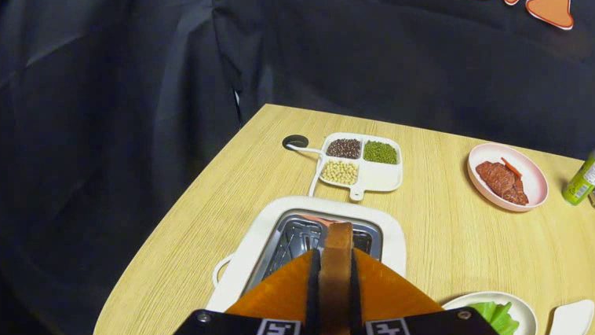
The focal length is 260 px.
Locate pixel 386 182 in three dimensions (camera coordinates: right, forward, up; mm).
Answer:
(152, 424, -30)

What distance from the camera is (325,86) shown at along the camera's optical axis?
0.75 metres

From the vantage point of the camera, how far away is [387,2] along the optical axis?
0.48 metres

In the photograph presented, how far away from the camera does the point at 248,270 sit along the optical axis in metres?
0.16

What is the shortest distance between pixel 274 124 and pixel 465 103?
509 mm

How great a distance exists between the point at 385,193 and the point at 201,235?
30.9cm

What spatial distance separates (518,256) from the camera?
0.910ft

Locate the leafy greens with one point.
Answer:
[496, 319]

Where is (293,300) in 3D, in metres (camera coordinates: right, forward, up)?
(-0.003, 0.092, -0.062)

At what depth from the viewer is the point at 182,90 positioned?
70.9 cm

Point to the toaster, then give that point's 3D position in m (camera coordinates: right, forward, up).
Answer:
[316, 233], at (0.014, 0.200, -0.060)

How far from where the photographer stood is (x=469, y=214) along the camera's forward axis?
365mm

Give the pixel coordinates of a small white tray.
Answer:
(571, 326)

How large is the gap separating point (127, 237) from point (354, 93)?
3.016ft

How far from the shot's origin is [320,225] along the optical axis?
201 mm

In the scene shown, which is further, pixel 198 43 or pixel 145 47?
pixel 198 43

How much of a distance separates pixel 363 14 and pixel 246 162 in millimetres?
506

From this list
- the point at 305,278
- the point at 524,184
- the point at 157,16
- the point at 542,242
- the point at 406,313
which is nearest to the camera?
the point at 406,313

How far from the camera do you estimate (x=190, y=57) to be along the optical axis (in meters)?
0.67

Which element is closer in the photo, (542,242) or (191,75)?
(542,242)
